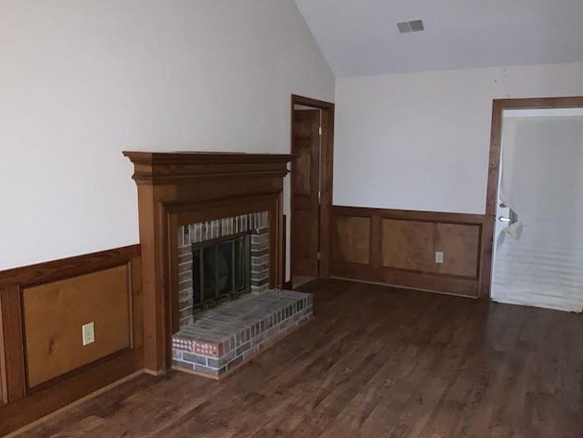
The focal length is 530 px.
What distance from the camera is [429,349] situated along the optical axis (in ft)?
12.9

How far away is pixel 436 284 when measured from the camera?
5.55 m

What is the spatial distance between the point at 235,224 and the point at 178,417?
1.61 m

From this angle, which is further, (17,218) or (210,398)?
(210,398)

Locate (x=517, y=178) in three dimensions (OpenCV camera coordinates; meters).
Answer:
(2.12, -0.38, 5.01)

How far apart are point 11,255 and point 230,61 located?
226 centimetres

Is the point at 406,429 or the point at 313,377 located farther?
the point at 313,377

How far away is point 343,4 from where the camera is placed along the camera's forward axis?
4700 mm

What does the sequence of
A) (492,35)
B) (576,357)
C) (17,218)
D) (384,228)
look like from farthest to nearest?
(384,228) > (492,35) > (576,357) > (17,218)

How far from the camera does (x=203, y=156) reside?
3.45m

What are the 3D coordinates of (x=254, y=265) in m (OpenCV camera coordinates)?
(-0.31, 0.39, 4.45)

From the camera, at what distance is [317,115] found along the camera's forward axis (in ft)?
19.1

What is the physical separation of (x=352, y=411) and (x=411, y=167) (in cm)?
317

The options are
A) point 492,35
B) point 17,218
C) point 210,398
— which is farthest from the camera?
point 492,35

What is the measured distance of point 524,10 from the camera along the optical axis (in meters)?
4.27

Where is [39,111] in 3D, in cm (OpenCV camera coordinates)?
(-126, -54, 267)

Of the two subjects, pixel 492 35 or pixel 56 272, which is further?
pixel 492 35

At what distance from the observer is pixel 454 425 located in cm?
283

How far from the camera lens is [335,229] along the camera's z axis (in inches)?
238

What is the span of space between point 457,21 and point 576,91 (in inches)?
49.1

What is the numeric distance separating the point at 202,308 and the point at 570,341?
285cm

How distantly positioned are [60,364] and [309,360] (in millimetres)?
1594

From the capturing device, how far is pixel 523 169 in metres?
4.97
